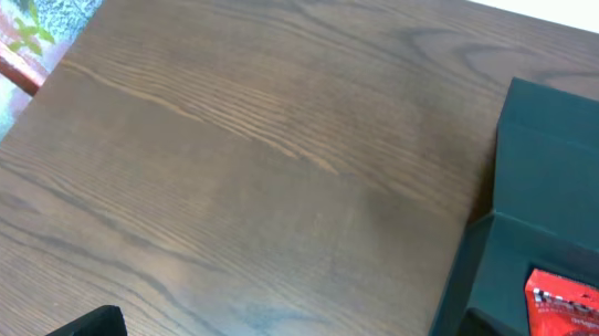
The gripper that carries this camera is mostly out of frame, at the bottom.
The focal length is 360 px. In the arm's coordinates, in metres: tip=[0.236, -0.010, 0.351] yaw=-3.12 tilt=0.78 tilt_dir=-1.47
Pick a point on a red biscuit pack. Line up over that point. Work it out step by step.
Red biscuit pack: at (582, 321)
Where the gripper would land: (306, 319)
Gap right in the picture ≈ 0.290 m
Gap up in the picture ≈ 0.000 m
Picture right, in the arm's axes = (cos(yaw), sin(yaw)) = (cos(-3.12), sin(-3.12)) = (-1.000, -0.022)
Picture up, in the arm's axes = (-sin(yaw), cos(yaw)) = (0.022, -1.000)
Move = gap right × picture right + gap up × picture up = 0.290 × (-1.000, -0.022) + 0.000 × (0.022, -1.000) = (-0.290, -0.006) m
New position = tip + move = (0.236, -0.010) + (-0.290, -0.006) = (-0.054, -0.016) m
Length of the move = √((-0.290)² + (-0.006)²) = 0.290 m
Lined up already (within 0.02 m)? 0.290 ≥ 0.02, so no
